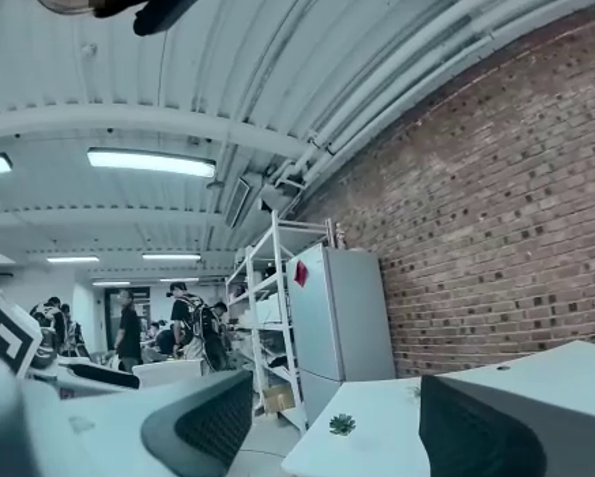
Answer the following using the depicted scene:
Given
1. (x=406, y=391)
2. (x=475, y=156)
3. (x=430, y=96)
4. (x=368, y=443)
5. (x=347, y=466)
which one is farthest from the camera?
(x=430, y=96)

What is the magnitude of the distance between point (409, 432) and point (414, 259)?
1122 mm

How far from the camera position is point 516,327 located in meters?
0.62

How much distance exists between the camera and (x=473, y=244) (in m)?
0.92

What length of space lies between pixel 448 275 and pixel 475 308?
0.26 metres

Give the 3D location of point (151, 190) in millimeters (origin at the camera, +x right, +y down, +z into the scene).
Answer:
(-2036, -725, 2687)

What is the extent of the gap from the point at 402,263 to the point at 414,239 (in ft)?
0.65

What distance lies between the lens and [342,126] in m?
1.66

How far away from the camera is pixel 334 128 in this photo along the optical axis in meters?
1.60

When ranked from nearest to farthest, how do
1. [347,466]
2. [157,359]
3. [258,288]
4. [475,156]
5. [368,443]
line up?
[347,466] < [368,443] < [475,156] < [258,288] < [157,359]

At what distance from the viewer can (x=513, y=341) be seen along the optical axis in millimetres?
615

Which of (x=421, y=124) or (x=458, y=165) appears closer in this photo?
(x=458, y=165)

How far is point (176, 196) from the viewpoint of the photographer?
116.62 inches

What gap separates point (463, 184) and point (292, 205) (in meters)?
2.03

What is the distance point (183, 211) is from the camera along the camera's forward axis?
10.926 ft

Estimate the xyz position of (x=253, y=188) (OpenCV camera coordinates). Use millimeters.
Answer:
(-542, -619, 2594)

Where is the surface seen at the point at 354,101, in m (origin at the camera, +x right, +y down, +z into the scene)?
(0.375, -1.004, 1.357)

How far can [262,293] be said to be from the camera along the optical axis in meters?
2.59

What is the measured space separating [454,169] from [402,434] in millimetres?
1389

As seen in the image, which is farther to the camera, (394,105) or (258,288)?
(258,288)

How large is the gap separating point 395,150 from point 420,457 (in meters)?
1.79

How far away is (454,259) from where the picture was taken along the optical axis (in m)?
1.01
